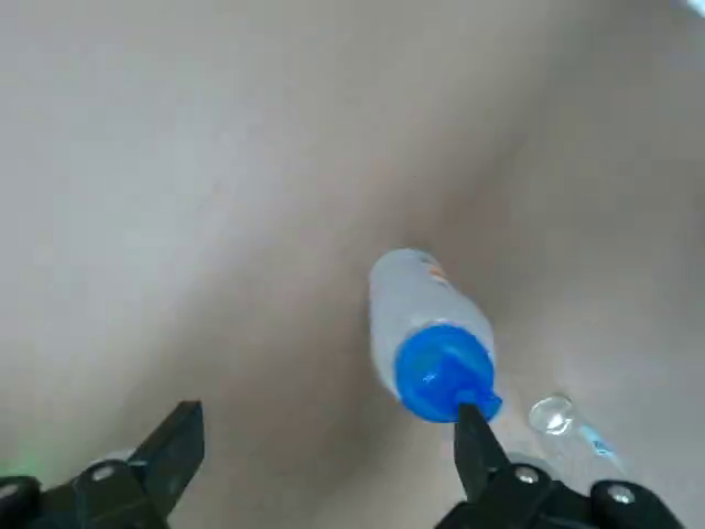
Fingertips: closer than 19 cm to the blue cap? yes
